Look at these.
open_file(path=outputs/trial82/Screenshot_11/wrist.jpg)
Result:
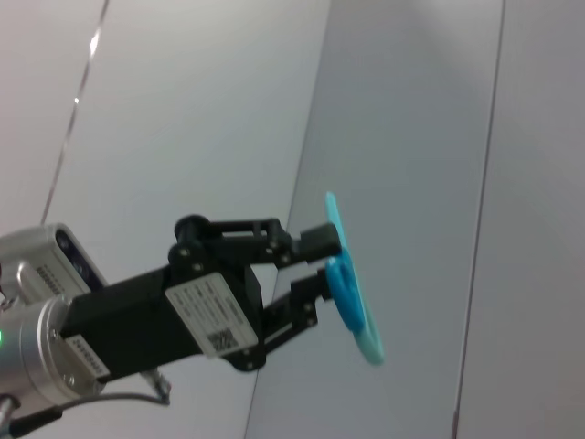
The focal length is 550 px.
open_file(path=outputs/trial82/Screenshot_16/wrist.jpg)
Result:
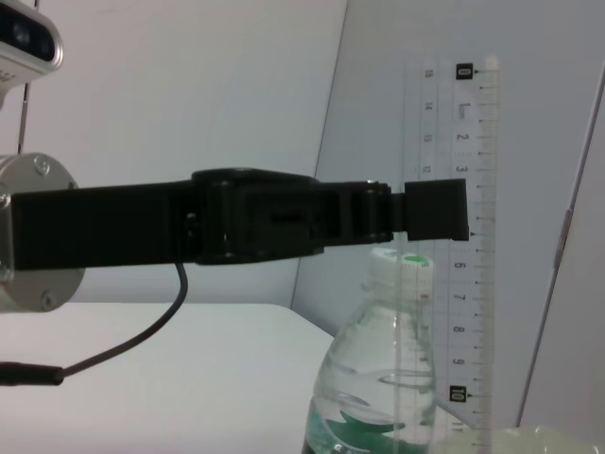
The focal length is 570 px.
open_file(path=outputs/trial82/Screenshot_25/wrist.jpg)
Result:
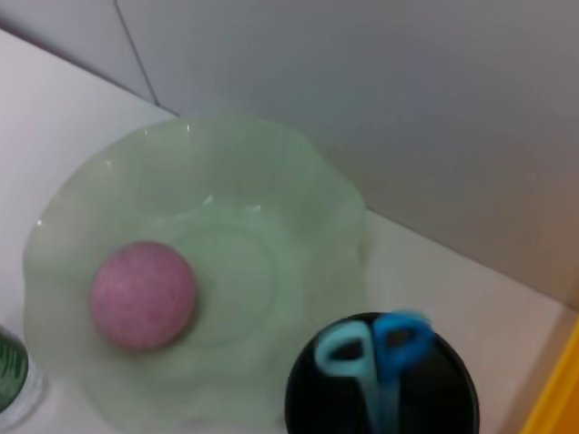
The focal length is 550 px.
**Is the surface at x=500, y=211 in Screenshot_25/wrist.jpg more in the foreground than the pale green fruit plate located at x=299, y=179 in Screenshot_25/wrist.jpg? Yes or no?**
Yes

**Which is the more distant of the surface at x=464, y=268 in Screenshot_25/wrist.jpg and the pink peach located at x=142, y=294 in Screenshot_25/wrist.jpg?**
The surface at x=464, y=268 in Screenshot_25/wrist.jpg, it's more distant.

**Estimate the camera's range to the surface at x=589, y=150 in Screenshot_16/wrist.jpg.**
454 millimeters from the camera.

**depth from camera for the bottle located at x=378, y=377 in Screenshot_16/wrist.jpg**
258 millimeters or so.

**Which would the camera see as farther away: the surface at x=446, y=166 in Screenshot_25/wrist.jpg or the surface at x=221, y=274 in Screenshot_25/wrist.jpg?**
The surface at x=221, y=274 in Screenshot_25/wrist.jpg is further away.

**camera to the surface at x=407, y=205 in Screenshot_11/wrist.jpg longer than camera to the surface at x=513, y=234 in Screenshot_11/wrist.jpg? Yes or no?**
Yes

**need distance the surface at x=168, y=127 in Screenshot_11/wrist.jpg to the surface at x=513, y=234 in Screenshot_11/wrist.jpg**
About 513 millimeters apart.

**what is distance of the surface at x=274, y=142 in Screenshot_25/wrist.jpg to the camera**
385 millimeters from the camera.

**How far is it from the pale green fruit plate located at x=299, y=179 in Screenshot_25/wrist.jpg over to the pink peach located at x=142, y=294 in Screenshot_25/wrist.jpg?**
That's roughly 129 millimeters.

